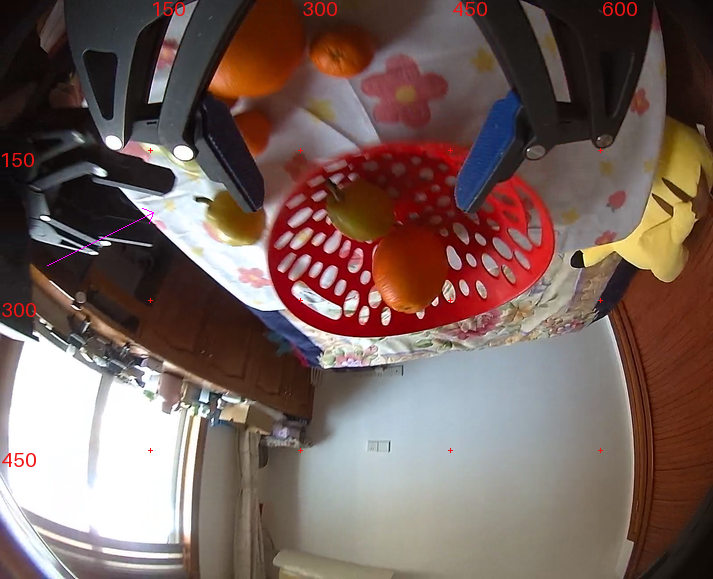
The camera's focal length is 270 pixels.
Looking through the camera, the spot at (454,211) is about 27.5 centimeters away.
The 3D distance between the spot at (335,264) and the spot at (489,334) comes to 100.6 centimeters.
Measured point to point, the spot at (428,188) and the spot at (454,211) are 4.3 centimeters apart.
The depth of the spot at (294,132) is 21.5 centimeters.
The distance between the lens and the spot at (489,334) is 107.7 centimeters.
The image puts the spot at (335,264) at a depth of 29.9 centimeters.
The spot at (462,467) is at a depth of 142.7 centimeters.
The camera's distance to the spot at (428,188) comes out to 25.6 centimeters.
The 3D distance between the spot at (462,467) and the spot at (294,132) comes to 197.6 centimeters.
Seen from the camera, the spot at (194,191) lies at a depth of 26.6 centimeters.
